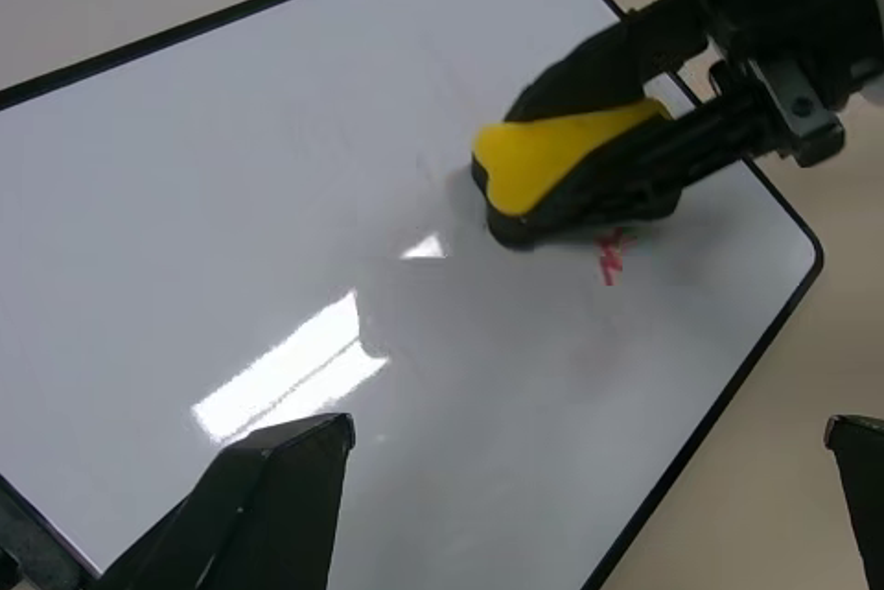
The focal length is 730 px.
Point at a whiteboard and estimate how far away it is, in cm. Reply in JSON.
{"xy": [221, 236], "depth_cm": 19.0}
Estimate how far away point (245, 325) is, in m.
0.18
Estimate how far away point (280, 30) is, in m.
0.22
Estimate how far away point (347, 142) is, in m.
0.22
